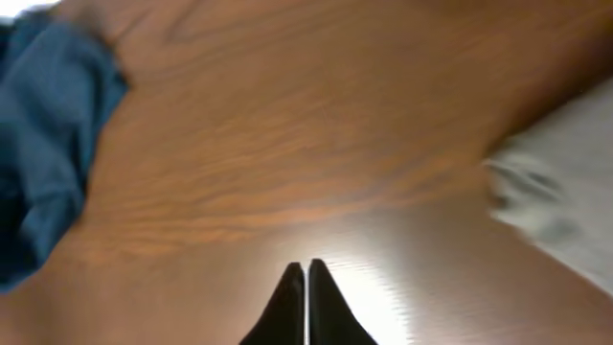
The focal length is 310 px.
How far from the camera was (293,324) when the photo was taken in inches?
2.37

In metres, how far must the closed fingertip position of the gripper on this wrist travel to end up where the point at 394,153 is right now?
0.226

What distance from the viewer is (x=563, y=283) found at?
0.866 ft

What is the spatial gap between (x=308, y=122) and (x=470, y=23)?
0.554 feet

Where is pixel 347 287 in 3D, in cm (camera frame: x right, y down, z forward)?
(4.5, 12.0, 32.2)

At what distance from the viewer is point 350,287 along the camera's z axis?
1.054ft

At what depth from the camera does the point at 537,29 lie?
255 millimetres

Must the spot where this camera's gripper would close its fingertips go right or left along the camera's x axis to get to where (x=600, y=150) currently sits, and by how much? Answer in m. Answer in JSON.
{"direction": "right", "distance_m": 0.194}

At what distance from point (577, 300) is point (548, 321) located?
0.029 m

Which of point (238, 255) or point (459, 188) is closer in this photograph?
point (459, 188)

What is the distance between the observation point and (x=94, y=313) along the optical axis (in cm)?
43.6

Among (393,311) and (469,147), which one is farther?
(393,311)

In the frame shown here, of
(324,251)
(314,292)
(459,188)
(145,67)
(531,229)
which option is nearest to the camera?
(314,292)

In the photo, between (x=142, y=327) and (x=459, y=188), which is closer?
(x=459, y=188)

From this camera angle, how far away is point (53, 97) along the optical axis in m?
0.412

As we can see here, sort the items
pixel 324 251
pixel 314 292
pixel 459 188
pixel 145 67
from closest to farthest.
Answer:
1. pixel 314 292
2. pixel 459 188
3. pixel 324 251
4. pixel 145 67

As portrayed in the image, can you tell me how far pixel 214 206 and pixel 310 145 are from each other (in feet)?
0.450

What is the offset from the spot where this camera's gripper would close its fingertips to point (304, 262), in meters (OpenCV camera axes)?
(0.001, 0.063, 0.239)

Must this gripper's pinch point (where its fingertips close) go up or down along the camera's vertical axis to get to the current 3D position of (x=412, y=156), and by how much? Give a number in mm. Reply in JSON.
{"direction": "up", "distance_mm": 48}

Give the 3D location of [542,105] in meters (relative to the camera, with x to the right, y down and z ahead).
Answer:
(0.200, -0.055, 0.258)

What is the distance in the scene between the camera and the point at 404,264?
0.993ft

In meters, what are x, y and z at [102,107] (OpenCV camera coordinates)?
(-0.259, -0.082, 0.397)

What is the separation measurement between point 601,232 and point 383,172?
0.160 m

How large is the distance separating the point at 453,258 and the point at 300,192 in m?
0.161

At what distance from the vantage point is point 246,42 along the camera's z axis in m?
0.333

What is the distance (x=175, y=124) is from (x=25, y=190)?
0.266 meters

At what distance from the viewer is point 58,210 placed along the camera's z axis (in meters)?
0.423
